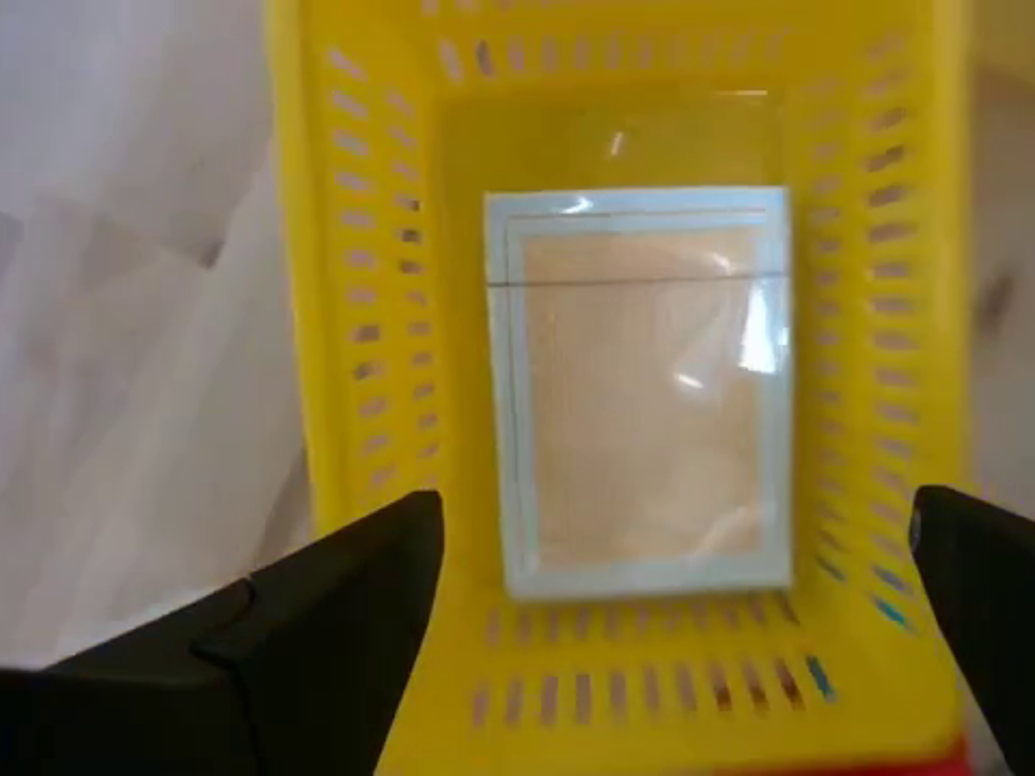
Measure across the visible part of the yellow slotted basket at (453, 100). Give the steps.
True size ≈ 11.2 cm
Edge pixels: (305, 388), (964, 388)
Size in pixels = 964 - 305 = 659 px
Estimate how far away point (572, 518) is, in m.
0.15
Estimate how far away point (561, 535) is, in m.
0.16
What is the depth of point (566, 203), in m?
0.15
